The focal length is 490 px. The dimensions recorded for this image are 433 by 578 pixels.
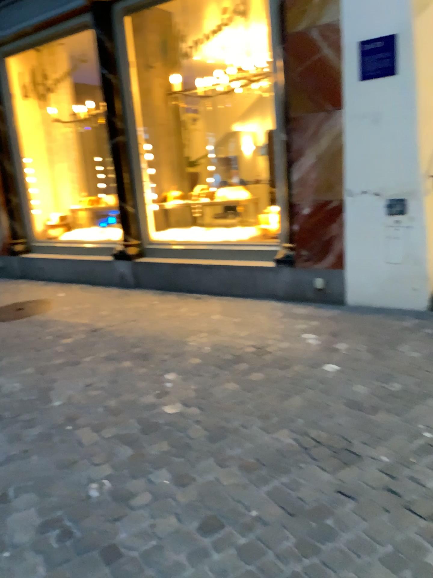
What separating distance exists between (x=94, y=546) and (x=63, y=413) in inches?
44.2

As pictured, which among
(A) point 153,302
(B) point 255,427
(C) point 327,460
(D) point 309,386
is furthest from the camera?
(A) point 153,302

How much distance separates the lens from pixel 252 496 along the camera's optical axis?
1.90 metres

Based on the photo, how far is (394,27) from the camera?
3.44m

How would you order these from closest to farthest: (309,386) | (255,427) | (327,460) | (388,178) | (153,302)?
1. (327,460)
2. (255,427)
3. (309,386)
4. (388,178)
5. (153,302)

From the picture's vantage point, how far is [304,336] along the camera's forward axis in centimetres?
352

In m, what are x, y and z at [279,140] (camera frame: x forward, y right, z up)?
(4.16, 0.55, 1.22)

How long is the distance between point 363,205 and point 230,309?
56.6 inches

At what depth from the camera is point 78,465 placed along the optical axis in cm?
224

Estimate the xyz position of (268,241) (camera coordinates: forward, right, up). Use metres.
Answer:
(4.68, 0.51, 0.40)

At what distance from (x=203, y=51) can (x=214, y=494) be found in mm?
4186

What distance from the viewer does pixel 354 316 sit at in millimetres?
3873

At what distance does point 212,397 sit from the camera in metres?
2.75

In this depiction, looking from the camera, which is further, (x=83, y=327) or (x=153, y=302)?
(x=153, y=302)

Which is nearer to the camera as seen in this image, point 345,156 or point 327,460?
point 327,460

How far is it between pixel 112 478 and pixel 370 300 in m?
2.66

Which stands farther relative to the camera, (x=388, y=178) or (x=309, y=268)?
(x=309, y=268)

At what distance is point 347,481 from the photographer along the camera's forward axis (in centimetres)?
193

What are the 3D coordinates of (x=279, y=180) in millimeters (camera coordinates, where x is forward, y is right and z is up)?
(4254, 562, 892)

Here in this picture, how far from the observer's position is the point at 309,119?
12.9ft

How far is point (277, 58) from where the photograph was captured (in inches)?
159

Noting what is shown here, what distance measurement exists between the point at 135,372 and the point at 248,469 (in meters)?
1.33

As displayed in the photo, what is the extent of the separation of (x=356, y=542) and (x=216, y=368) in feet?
5.28
